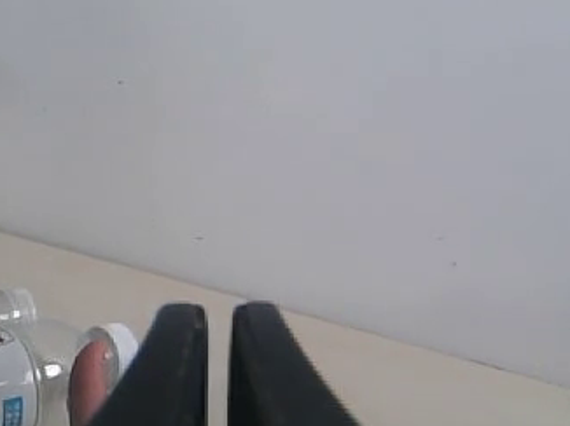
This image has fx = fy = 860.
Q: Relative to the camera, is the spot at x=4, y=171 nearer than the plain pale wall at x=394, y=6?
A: No
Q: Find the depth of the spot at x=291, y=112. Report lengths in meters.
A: 0.697 meters, roughly.
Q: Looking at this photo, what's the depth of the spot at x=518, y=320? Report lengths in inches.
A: 29.1 inches or so.
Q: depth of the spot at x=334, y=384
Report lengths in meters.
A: Looks like 0.677 meters.
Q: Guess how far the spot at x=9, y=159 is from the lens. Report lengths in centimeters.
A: I'd estimate 75.3 centimeters.
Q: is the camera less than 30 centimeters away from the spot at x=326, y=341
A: No
